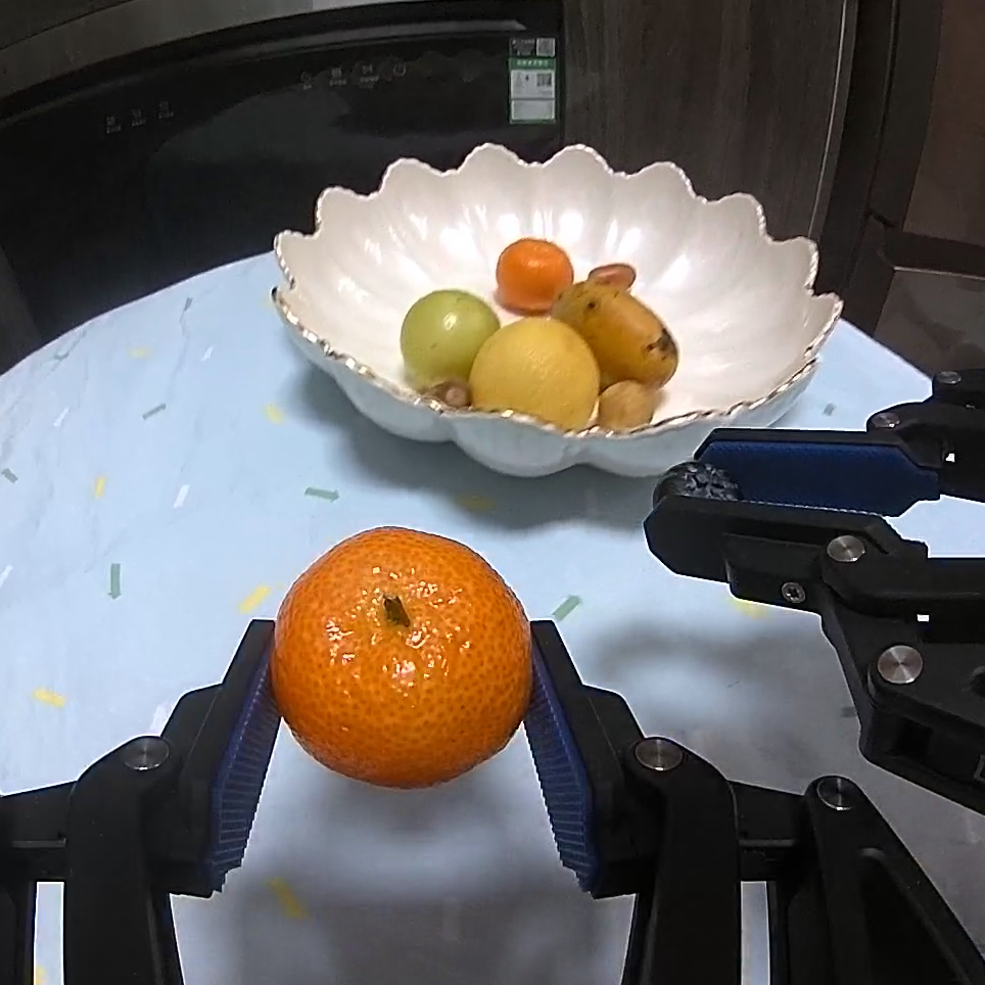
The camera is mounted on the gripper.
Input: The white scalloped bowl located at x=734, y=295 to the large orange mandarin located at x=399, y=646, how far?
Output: 12.6 inches
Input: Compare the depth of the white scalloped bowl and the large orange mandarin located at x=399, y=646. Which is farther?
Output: the white scalloped bowl
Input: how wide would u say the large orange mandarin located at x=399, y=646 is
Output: 1.7 inches
